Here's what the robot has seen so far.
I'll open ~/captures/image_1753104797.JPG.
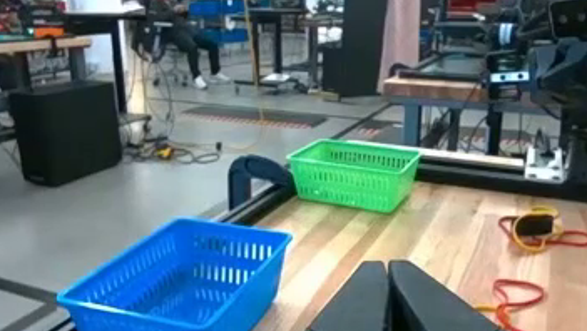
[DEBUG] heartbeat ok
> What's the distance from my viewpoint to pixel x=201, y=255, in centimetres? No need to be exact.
48 cm.
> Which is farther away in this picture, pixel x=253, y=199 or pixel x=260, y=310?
Pixel x=253, y=199.
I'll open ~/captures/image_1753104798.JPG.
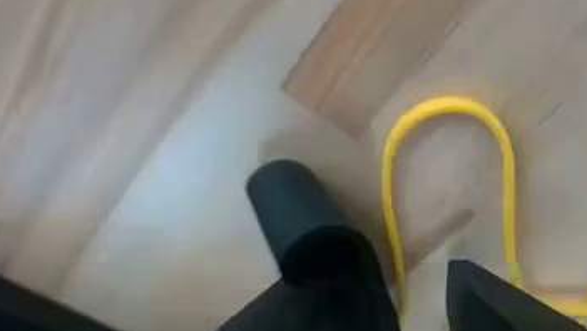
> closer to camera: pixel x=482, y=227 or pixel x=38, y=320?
Pixel x=482, y=227.
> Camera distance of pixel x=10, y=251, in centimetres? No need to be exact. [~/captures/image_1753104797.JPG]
254 cm.
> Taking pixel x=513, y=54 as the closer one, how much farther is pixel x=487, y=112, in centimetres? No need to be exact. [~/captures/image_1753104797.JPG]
116 cm.
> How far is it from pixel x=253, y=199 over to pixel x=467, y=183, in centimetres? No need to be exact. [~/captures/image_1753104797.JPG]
30 cm.
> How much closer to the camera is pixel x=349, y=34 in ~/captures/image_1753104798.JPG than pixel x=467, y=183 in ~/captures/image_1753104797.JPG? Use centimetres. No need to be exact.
65 cm.
